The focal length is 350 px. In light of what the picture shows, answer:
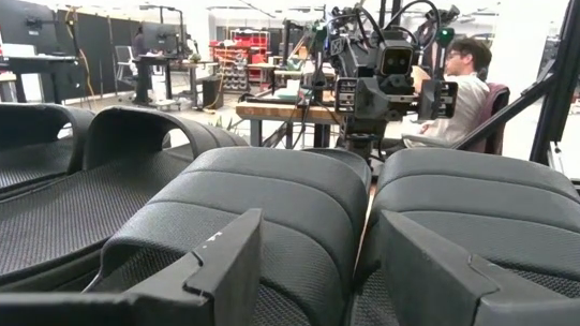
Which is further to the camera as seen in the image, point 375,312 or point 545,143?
point 545,143

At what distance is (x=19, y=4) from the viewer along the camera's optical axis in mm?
3911

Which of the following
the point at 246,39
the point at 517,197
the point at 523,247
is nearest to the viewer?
the point at 523,247

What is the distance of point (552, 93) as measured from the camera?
0.646m

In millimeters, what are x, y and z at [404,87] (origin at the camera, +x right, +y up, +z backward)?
(174, 115, -525)

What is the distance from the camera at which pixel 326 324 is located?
4.22 inches

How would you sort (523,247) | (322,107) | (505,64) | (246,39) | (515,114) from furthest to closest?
1. (246,39)
2. (505,64)
3. (322,107)
4. (515,114)
5. (523,247)

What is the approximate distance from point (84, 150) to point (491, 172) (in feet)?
0.859

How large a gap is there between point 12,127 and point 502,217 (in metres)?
0.323

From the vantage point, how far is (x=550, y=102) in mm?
651

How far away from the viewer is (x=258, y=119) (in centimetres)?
191.7

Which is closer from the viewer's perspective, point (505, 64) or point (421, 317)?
point (421, 317)

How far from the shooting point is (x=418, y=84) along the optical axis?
52.9cm

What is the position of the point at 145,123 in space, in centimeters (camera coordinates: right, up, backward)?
(-11.6, 3.1, -27.9)

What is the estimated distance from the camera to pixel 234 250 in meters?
0.076

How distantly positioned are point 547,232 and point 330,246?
7.5 cm

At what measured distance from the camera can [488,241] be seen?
0.114m

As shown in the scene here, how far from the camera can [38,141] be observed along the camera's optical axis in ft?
0.908

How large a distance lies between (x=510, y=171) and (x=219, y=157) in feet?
0.440

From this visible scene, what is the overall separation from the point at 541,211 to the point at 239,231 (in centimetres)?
11.4

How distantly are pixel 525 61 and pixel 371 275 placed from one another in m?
4.958

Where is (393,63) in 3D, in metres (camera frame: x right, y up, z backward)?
(0.169, 0.161, -0.563)

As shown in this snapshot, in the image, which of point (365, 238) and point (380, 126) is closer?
point (365, 238)
